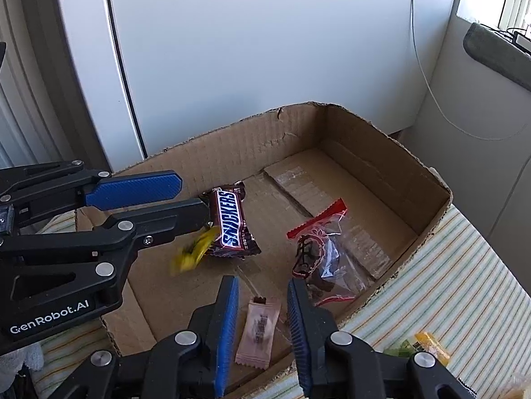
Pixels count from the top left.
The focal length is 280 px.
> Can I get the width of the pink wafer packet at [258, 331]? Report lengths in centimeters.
2 cm
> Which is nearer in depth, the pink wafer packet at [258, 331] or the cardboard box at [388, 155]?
the pink wafer packet
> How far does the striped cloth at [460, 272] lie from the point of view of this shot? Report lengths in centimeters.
21 cm
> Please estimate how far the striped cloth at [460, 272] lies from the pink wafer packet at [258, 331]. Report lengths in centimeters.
20 cm
